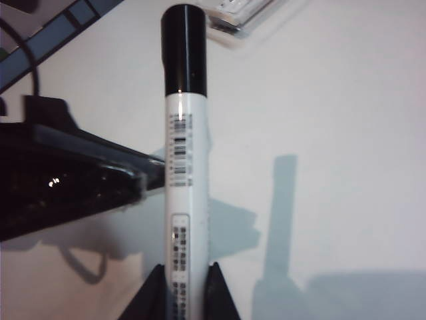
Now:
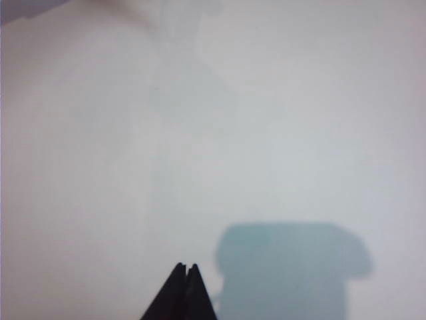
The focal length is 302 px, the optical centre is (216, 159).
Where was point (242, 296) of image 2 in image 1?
out of view
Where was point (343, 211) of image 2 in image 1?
out of view
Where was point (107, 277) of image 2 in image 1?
out of view
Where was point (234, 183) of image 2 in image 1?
[341, 260]
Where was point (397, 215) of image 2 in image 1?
out of view
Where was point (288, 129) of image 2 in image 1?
[408, 196]
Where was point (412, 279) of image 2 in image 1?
out of view
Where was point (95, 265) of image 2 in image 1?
out of view
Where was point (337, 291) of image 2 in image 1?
out of view
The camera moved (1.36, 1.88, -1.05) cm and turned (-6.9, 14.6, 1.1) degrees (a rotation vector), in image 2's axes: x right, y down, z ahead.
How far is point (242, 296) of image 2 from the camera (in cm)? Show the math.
Match in image 1: out of view, so can't triangulate
Depth by eye: about 16.9 cm
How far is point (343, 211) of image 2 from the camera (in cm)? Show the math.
Match in image 1: out of view, so can't triangulate
Depth by eye: about 18.0 cm
